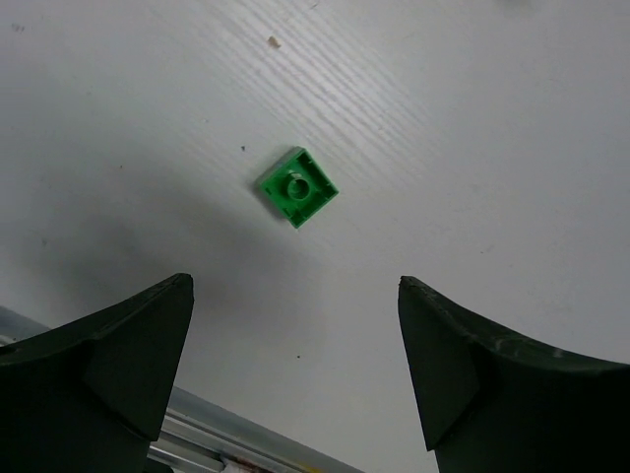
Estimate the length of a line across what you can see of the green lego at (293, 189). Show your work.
Actual span ≈ 3.3 cm
Edges: (275, 205), (319, 167)
Apparent span = √((319 - 275)² + (205 - 167)²) = 58 px
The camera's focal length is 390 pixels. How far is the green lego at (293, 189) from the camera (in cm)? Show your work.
Depth = focal length × actual span / apparent span = 390 × 3.3 / 58 = 22.2 cm
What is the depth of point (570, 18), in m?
0.24
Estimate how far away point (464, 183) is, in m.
0.26
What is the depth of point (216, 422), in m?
0.27
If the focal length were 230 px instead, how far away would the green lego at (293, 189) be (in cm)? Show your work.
Depth = focal length × actual span / apparent span = 230 × 3.3 / 58 = 13.1 cm
